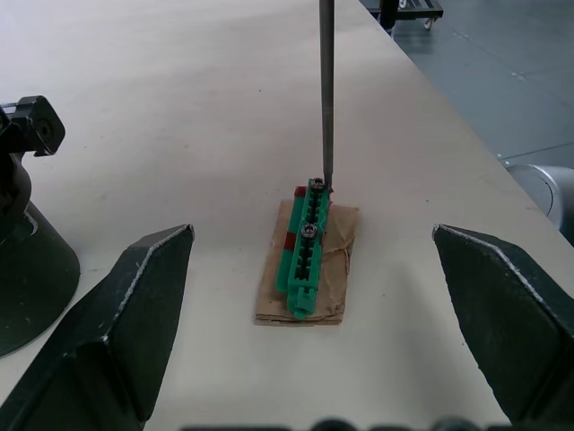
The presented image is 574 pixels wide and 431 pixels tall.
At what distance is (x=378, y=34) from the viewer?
25.3cm

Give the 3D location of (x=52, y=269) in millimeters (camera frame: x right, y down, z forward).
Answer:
(-72, 17, 108)

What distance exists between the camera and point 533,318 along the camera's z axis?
6.3cm

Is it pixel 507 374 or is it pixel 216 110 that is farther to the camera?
pixel 216 110

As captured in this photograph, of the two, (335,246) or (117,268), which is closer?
(117,268)

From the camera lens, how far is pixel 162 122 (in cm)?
18.7

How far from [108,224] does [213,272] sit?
5.1 cm

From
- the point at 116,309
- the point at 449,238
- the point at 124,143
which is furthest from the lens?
the point at 124,143

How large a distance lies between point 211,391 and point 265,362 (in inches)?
0.64

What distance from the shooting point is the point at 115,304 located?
0.061m

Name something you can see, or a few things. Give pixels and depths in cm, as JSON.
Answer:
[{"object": "small green-topped block", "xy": [303, 250], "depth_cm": 11.2}]

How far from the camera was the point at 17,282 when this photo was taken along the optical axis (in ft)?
0.316

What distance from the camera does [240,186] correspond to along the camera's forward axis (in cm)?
14.9

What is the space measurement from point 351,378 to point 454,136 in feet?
0.405

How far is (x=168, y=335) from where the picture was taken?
79 millimetres

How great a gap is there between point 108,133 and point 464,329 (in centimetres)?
18.1

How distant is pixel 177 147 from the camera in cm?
17.1

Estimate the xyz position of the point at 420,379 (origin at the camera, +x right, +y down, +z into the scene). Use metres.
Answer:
(0.036, 0.044, 0.094)
